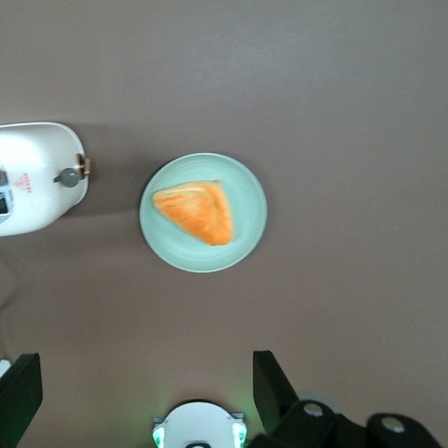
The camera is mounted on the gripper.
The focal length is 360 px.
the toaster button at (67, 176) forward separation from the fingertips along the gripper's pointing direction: 297 millimeters
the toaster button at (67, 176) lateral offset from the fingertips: 121 millimeters to the left
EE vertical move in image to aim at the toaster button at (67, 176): up
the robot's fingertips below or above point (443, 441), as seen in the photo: above
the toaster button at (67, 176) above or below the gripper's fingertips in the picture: above
